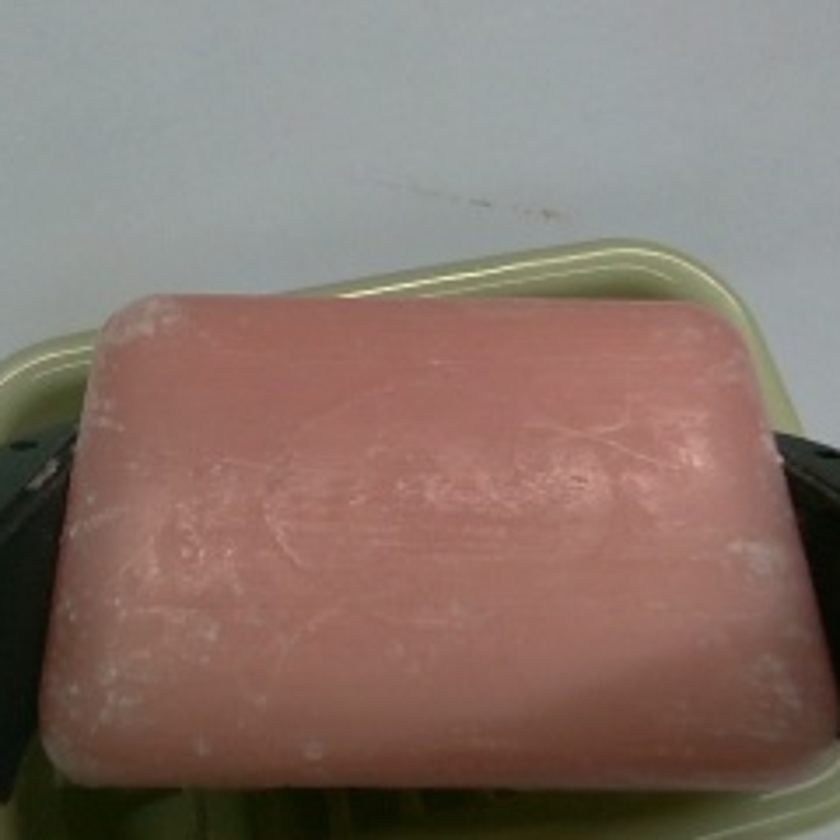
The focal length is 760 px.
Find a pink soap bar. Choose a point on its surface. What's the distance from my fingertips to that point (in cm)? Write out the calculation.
Where the fingertips would meet: at (401, 471), depth ≈ 11.4 cm
Pink soap bar: at (432, 568), depth ≈ 7.0 cm
Forward = object depth − fingertip depth = 7.0 − 11.4 = -4.4 cm
Right of the fingertips ≈ -0.1 cm
Down from the fingertips ≈ 0.6 cm
Distance = √(forward² + right² + down²) = √((-4.4)² + (-0.1)² + 0.6²) = 4.4 cm
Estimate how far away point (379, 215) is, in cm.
15.7
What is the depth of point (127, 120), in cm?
16.3
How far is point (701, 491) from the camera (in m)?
0.073
